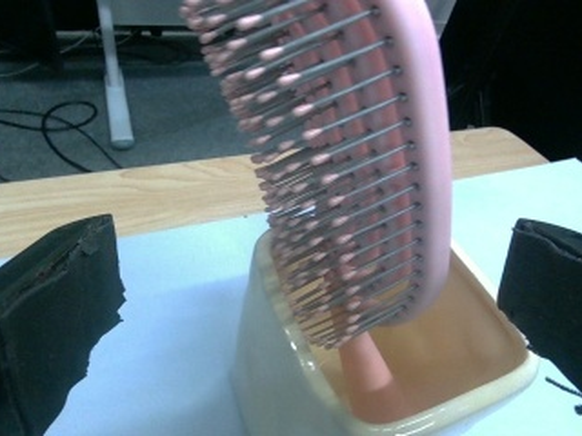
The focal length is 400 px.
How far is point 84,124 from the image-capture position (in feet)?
4.341

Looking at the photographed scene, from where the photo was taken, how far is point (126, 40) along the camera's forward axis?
5.722 feet

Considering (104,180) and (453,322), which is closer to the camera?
(453,322)

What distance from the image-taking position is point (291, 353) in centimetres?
11.9

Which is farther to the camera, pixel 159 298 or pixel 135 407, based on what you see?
pixel 159 298

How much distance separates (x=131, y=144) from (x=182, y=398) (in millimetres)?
1218

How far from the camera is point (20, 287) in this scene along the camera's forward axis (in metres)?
0.059

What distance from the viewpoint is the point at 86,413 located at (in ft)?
0.623

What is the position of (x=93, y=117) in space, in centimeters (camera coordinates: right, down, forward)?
(-69.7, -35.6, 135.7)

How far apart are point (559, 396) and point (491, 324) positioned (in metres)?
0.153

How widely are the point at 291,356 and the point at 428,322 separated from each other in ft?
0.285

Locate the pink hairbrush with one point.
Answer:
[361, 164]

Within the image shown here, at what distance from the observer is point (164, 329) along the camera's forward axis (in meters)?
0.228

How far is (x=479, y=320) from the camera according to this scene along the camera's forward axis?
0.153 metres

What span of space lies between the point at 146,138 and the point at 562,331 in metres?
1.398

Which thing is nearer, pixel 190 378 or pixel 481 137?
pixel 190 378

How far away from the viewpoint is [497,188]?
0.394 meters

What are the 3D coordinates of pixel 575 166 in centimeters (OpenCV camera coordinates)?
(31.4, -5.7, 44.9)

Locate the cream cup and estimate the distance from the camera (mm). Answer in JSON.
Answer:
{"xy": [288, 382], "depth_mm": 125}
